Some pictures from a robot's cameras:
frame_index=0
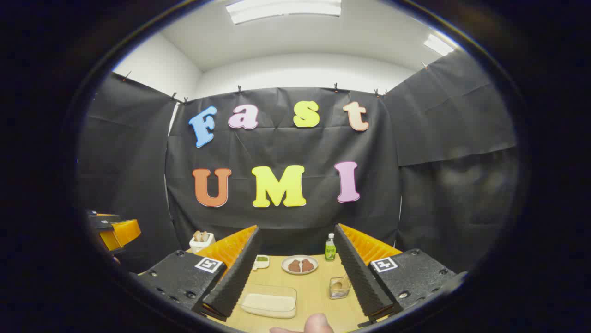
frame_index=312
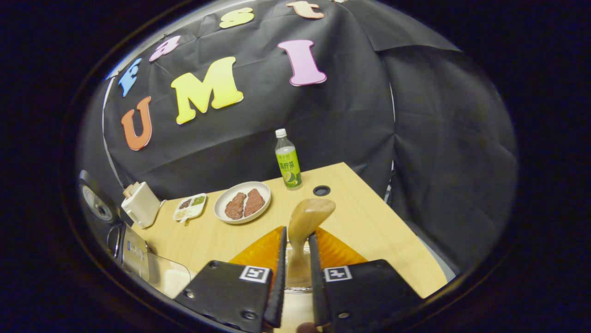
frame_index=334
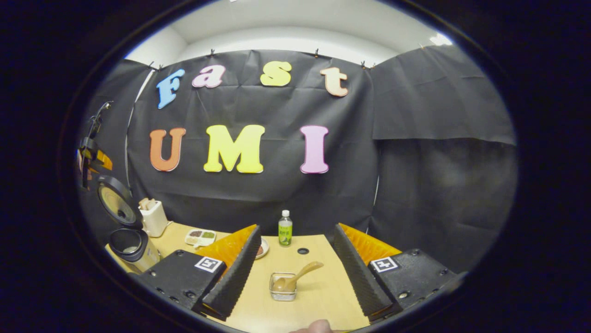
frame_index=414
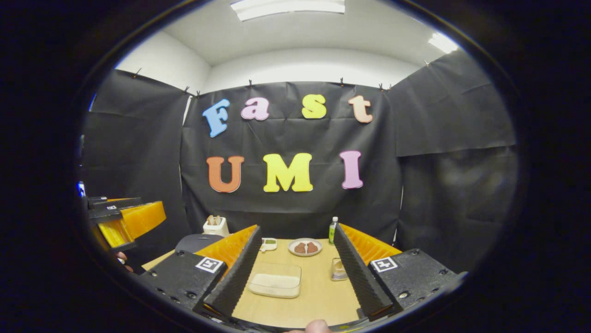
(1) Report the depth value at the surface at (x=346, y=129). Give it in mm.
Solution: Approximately 1077 mm
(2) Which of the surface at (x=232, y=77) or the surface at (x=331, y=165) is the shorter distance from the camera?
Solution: The surface at (x=331, y=165)
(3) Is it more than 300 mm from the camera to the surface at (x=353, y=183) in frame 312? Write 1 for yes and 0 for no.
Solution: 1
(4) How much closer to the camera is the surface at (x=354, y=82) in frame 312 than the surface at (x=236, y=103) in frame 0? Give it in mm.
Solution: 475 mm
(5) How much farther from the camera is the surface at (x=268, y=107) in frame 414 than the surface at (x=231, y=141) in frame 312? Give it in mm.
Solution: 498 mm
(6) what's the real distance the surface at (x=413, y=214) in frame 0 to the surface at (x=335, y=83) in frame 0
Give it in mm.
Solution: Approximately 1417 mm
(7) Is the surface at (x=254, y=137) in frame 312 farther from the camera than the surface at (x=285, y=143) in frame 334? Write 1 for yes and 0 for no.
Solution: 0
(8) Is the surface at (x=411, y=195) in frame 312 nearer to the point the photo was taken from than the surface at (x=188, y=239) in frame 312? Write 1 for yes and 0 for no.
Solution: 0
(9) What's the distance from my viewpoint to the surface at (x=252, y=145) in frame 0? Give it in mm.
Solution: Approximately 999 mm
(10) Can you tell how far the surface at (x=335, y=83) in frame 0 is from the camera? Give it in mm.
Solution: Approximately 1165 mm
